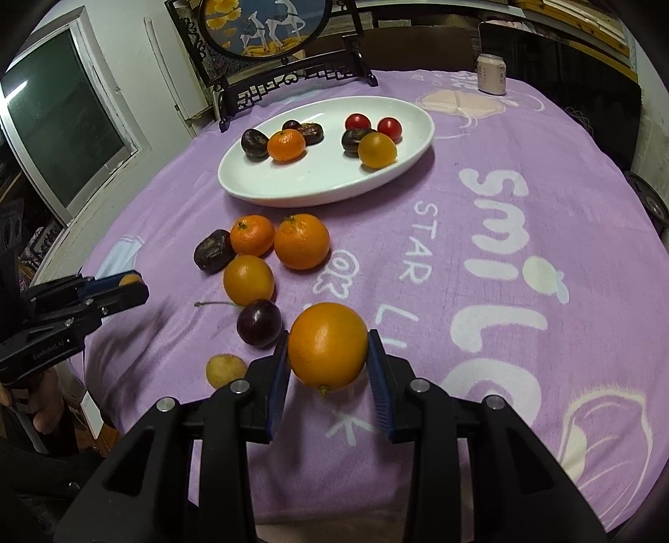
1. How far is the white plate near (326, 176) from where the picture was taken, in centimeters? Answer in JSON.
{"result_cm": 25}
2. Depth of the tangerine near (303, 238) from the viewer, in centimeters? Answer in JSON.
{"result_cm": 17}
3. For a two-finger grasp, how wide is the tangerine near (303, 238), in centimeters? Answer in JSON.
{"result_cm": 4}
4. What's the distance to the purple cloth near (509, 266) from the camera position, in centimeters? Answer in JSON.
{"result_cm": 15}
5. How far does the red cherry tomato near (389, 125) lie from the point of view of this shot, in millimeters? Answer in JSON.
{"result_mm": 245}
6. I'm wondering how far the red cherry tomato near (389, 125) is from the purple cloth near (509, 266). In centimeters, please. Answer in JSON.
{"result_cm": 20}
